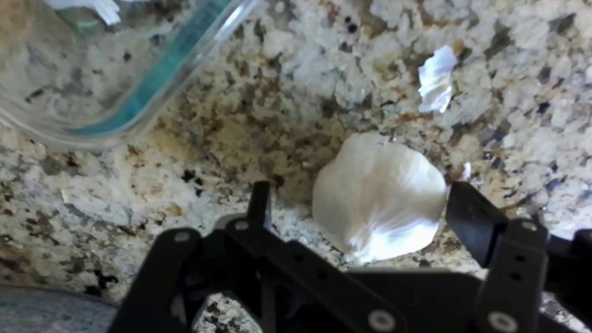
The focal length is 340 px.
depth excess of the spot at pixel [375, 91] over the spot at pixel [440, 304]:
7 centimeters
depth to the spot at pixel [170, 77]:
15 centimeters
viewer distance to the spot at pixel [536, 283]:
8 centimeters
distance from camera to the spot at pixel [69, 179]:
18 centimeters
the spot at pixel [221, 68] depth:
15 centimeters
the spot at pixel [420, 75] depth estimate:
15 centimeters
